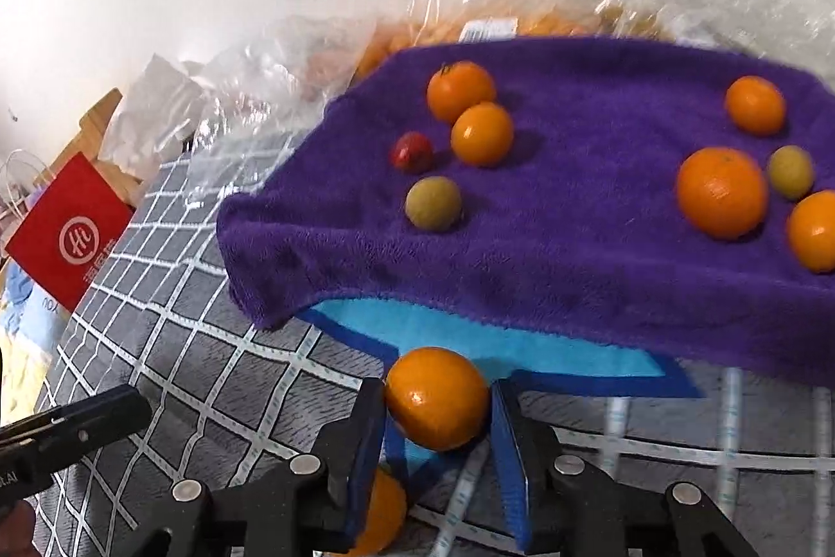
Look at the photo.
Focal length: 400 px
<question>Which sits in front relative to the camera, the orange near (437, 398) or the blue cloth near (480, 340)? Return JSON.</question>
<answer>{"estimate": "orange"}</answer>
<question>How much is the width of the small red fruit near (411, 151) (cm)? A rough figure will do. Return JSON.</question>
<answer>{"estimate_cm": 2}</answer>
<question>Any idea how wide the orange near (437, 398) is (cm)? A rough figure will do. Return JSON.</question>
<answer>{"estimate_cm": 3}</answer>
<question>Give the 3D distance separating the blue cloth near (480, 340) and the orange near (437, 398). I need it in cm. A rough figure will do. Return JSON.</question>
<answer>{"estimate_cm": 4}</answer>
